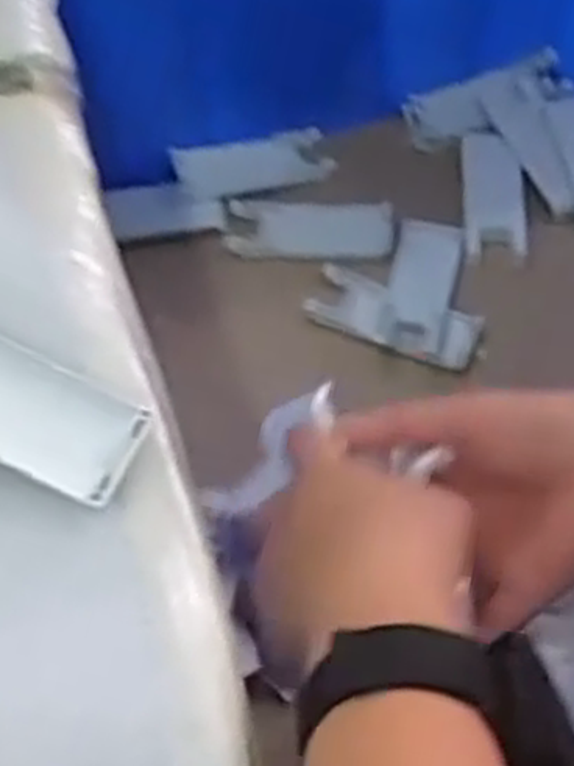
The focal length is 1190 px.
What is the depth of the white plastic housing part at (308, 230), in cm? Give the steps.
Edges: (225, 227), (394, 234)
Physical span ≈ 11.3 cm
Span in pixels = sqrt((394 - 225)^2 + (234 - 227)^2) = 169 px
Depth = focal length * physical span / span in pixels = 1190 * 11.3 / 169 = 79.6 cm
